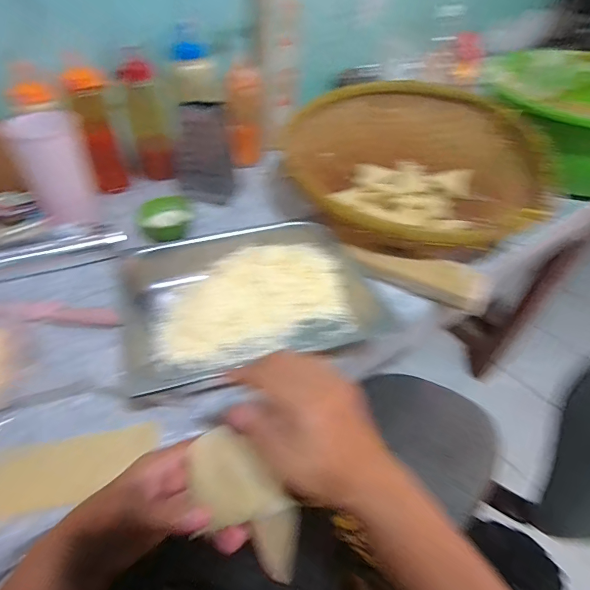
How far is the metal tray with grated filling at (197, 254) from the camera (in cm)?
53.6
